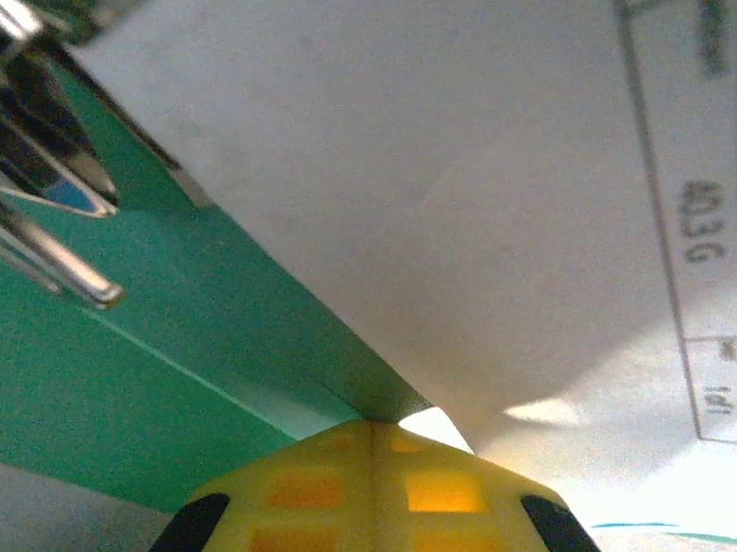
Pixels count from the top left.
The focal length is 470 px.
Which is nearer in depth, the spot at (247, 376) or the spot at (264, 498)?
Looks like the spot at (264, 498).
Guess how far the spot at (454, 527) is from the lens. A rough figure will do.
58 mm from the camera.
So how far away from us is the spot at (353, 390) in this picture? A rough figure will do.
82 mm from the camera.
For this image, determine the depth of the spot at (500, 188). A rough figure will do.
The spot at (500, 188) sits about 38 mm away.
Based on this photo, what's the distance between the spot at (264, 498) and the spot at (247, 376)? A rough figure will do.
About 29 mm apart.
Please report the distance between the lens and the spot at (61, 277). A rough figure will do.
Around 60 mm.
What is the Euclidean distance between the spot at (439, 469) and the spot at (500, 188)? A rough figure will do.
Roughly 49 mm.
